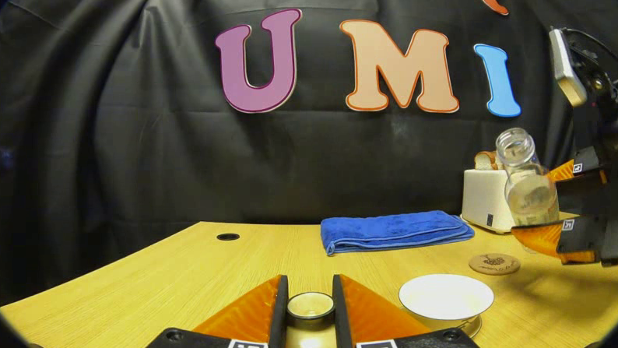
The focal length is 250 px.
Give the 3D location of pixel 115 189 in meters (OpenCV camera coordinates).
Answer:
(-0.504, 0.050, 0.505)

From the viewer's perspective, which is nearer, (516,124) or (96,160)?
(96,160)

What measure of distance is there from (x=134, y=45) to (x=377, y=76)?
72.8 cm

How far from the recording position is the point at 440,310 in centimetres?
14.6

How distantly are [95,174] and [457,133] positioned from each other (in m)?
1.025

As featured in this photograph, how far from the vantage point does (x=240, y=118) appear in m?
0.673

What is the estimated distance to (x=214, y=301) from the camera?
25.8 centimetres

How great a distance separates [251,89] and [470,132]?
2.212 ft

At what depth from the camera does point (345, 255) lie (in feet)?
1.479

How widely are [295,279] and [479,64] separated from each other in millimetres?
888

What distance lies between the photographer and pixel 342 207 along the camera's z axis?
27.08 inches

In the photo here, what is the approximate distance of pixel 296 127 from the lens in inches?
26.17

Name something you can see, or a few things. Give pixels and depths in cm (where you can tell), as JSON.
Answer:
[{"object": "lid", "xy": [310, 306], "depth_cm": 11.4}, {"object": "coaster", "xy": [494, 263], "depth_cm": 30.2}, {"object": "open teacup", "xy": [446, 297]}]

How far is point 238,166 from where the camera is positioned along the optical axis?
0.686 m

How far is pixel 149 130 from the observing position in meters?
0.579

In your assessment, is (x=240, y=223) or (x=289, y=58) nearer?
(x=289, y=58)

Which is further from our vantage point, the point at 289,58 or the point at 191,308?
the point at 289,58

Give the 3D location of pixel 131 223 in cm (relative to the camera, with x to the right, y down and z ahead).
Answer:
(-47.5, 15.3, 53.6)
